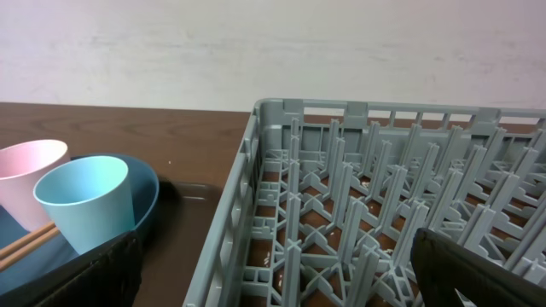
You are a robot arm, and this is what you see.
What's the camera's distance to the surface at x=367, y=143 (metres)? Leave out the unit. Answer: 0.407
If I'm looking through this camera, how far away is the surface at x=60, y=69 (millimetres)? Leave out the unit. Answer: 606
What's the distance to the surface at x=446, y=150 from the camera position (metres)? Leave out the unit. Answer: 0.391
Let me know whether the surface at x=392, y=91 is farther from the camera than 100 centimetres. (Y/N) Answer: N
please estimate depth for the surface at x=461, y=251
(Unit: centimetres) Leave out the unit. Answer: 7.5
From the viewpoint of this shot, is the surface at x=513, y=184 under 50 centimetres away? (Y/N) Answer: Y
